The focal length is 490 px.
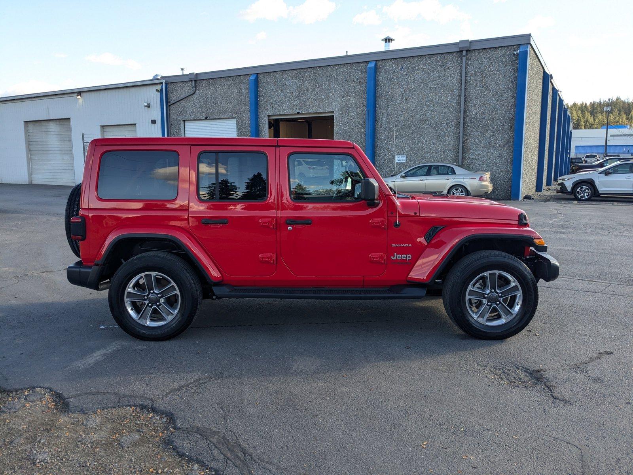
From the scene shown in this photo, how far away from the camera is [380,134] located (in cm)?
2091

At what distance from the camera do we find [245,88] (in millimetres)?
23172

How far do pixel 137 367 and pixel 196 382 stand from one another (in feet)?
2.10

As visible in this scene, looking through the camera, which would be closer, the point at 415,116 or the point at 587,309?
the point at 587,309

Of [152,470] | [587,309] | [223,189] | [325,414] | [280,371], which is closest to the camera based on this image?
[152,470]

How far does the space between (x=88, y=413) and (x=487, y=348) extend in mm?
3329

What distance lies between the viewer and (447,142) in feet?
65.2

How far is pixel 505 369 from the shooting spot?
4031 millimetres

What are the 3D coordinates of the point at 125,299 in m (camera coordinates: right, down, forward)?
(-1.83, 0.59, 4.72)

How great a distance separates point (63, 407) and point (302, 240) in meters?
2.36

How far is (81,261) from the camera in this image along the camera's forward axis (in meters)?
4.97

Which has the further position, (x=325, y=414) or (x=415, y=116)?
(x=415, y=116)

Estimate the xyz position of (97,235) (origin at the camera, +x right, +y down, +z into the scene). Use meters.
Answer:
(-2.12, -0.02, 4.77)

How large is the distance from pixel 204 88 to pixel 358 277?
21.7 m

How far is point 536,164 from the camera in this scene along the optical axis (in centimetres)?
2369

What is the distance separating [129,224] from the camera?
473 centimetres

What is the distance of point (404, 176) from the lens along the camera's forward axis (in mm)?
17719

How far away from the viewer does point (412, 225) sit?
4.70 meters

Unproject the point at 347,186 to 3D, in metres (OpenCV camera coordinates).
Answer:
(0.30, -0.49, 4.74)

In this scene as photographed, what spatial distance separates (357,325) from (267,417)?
204 centimetres

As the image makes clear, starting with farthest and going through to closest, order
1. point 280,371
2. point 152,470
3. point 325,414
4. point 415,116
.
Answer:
point 415,116 > point 280,371 > point 325,414 > point 152,470

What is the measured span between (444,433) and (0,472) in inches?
101
